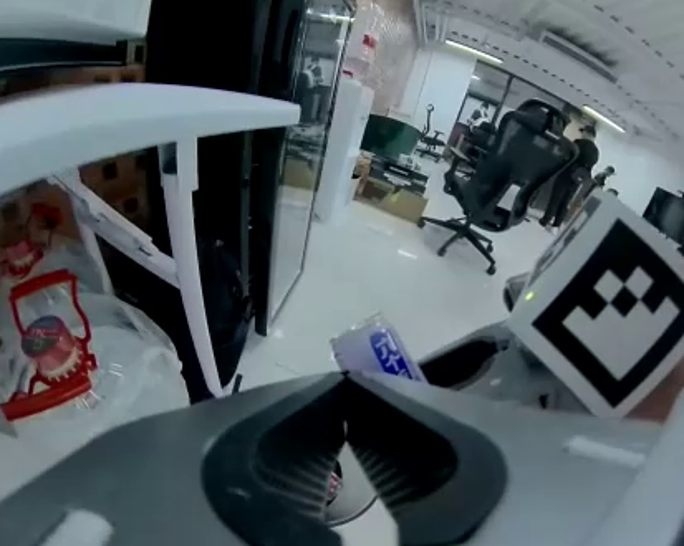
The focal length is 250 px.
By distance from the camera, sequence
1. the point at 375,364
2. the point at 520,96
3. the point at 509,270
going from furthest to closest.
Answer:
the point at 520,96 > the point at 509,270 > the point at 375,364

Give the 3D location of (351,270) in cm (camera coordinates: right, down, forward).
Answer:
(5.0, -1.2, 125.5)

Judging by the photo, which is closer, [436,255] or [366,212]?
[436,255]

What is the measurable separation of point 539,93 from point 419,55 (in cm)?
253.6

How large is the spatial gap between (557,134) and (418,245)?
1.048 metres

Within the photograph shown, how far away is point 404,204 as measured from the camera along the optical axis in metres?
1.865

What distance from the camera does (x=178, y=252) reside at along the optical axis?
281 millimetres

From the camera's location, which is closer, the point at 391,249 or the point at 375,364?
the point at 375,364

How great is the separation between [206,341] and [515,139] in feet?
5.093

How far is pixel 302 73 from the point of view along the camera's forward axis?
0.396 meters

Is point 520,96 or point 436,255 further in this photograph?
point 520,96

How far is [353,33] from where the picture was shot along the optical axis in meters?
0.953

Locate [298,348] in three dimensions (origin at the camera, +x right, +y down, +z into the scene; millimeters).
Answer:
(-149, 264, 850)

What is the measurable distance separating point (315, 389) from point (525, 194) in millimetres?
1644

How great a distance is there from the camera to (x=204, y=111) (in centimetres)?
9.7

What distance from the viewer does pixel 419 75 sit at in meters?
3.872

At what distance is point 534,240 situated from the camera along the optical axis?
8.251ft

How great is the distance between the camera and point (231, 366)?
0.664 m

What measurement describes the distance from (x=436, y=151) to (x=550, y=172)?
4.006m

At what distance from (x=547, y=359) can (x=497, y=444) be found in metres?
0.042

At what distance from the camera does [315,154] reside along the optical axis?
68.3 cm

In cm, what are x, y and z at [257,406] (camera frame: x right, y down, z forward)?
(-2.8, 4.6, 7.8)

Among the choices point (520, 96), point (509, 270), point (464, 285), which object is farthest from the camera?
point (520, 96)
